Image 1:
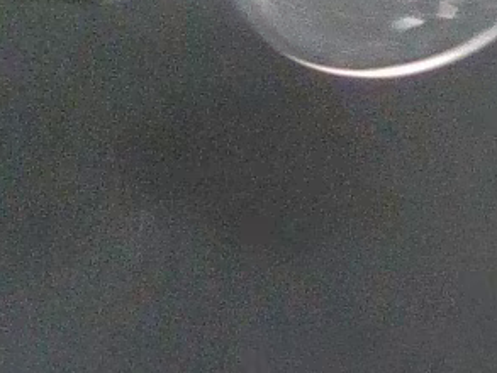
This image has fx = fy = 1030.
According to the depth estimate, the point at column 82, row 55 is 10.2 inches from the camera.
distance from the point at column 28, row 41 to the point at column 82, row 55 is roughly 0.5 inches
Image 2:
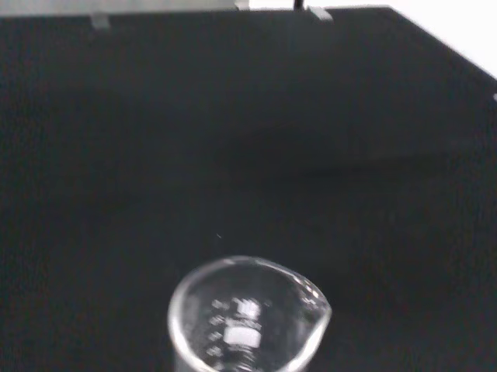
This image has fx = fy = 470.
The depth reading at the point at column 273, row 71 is 19.3 inches.
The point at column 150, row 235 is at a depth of 11.9 inches.
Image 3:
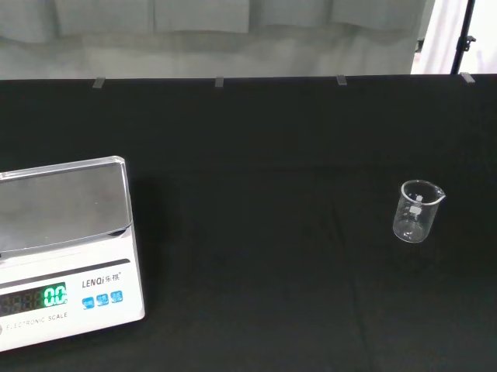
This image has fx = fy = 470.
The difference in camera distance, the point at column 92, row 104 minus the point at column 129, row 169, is 6.2 inches.
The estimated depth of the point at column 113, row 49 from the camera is 49.4 inches.
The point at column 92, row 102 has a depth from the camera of 38.2 inches.
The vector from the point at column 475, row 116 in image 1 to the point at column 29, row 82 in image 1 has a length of 4.4 inches.
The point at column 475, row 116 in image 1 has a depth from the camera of 10.4 inches.
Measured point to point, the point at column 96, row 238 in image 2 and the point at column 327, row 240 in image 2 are 5.8 inches apart.
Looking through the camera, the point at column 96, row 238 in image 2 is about 11.6 inches away.
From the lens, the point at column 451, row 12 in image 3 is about 47.4 inches away.
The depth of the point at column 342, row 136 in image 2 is 16.2 inches.
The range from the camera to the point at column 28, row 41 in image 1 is 10.2 inches.
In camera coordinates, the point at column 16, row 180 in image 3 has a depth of 24.7 inches.
